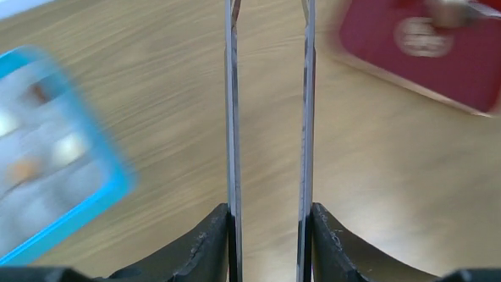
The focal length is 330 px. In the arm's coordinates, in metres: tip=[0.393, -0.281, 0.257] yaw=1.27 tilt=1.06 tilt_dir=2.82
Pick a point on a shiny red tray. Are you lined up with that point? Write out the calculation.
Shiny red tray: pixel (459, 67)
Spot straight below the gripper: (262, 224)
Gap right in the picture ≈ 0.253 m
Gap up in the picture ≈ 0.199 m
Picture right, in the arm's axes = (cos(yaw), sin(yaw)) = (cos(1.27), sin(1.27)) = (0.296, 0.955)
Picture up, in the arm's axes = (-sin(yaw), cos(yaw)) = (-0.955, 0.296)
Move = gap right × picture right + gap up × picture up = 0.253 × (0.296, 0.955) + 0.199 × (-0.955, 0.296) = (-0.115, 0.301) m
New position = tip + move = (0.393, -0.281) + (-0.115, 0.301) = (0.278, 0.020) m
Length of the move = √((-0.115)² + 0.301²) = 0.322 m
Lined up (within 0.02 m)? 0.322 ≥ 0.02, so no
